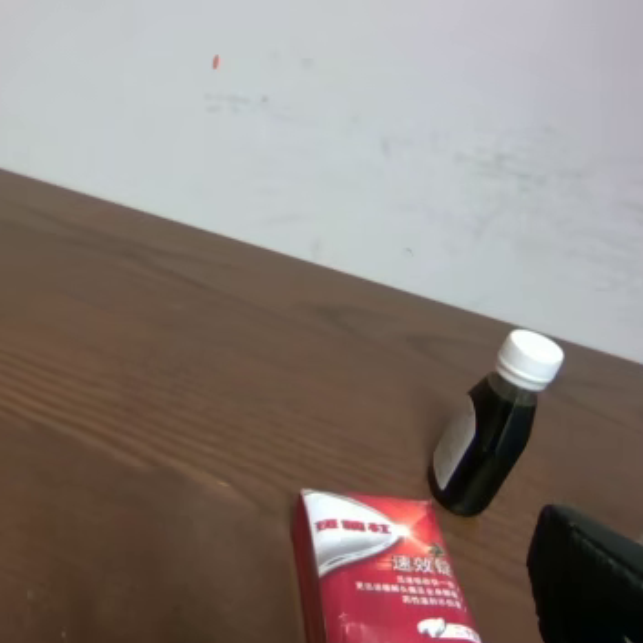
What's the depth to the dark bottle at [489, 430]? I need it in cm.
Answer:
32.8
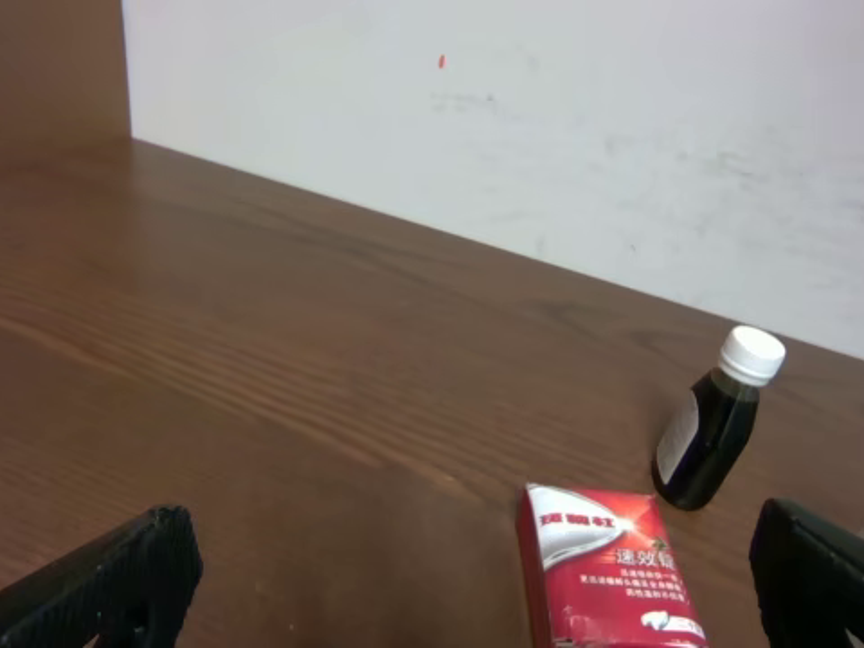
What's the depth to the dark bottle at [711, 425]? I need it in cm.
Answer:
32.8
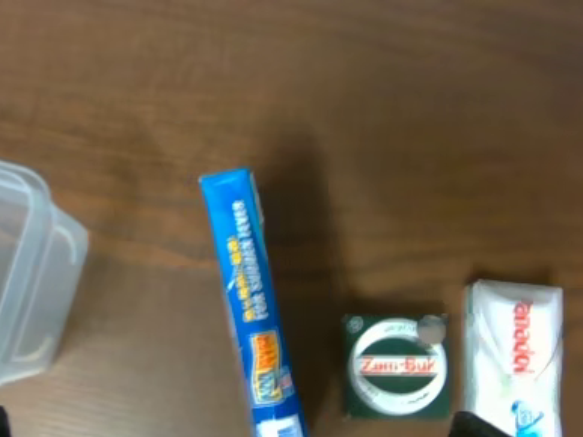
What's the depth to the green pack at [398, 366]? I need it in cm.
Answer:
29.6
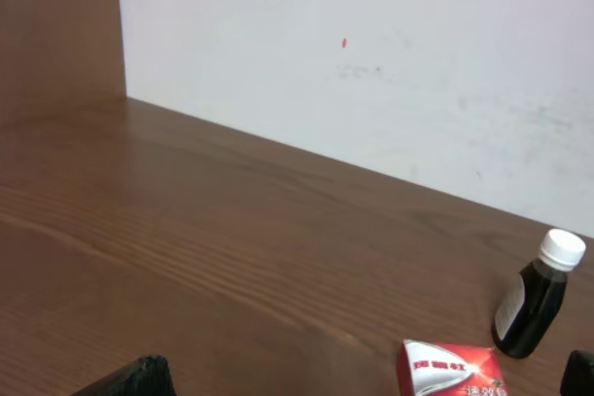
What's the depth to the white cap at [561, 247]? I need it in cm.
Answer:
30.8
